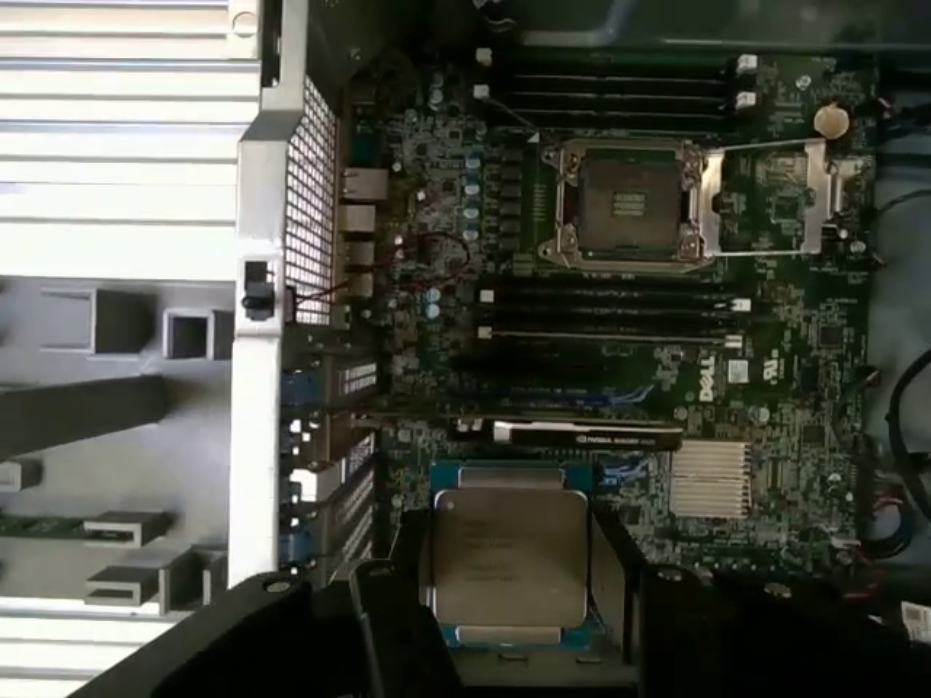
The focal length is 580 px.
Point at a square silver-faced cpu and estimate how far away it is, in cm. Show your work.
Position in the image: (509, 546)
Edge pixels: (509, 489), (509, 627)
Size in pixels = 627 - 489 = 138 px
Real size ≈ 3.9 cm
Depth = focal length × real size / size in pixels = 580 × 3.9 / 138 = 16.4 cm
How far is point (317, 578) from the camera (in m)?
0.234
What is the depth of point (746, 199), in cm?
33.4
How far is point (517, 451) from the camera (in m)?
0.341
